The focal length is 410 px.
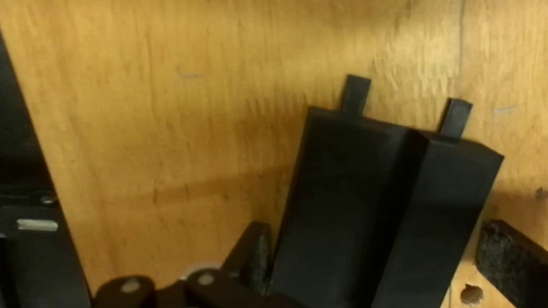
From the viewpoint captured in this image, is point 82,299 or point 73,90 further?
point 82,299

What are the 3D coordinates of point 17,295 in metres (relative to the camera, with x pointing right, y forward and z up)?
(-0.162, 0.263, -0.090)

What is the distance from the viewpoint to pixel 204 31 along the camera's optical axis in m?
0.13

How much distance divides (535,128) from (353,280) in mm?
84

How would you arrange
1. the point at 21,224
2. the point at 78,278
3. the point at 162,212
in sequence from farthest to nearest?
1. the point at 78,278
2. the point at 21,224
3. the point at 162,212

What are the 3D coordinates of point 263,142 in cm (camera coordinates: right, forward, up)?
(-0.4, 14.2, 0.4)

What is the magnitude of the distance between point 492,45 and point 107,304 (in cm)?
13.6

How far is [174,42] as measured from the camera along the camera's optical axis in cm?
13.2

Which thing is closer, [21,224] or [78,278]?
[21,224]

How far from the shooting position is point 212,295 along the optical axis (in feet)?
0.35

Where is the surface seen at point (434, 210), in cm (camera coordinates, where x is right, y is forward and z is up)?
(5.3, 13.1, -1.9)

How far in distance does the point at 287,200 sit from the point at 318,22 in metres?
0.06

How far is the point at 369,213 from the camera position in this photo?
0.447ft

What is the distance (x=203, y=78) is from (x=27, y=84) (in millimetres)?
57

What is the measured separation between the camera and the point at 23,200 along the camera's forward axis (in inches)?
7.73

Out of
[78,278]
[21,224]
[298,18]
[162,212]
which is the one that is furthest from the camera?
[78,278]

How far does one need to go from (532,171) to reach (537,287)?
44 mm

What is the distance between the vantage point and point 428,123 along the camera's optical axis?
138 mm

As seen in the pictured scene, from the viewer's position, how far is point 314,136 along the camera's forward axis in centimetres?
12.9

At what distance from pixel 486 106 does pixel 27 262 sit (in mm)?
267

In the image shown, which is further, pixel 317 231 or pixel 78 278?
pixel 78 278

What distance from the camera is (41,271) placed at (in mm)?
258

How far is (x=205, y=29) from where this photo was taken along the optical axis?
131mm
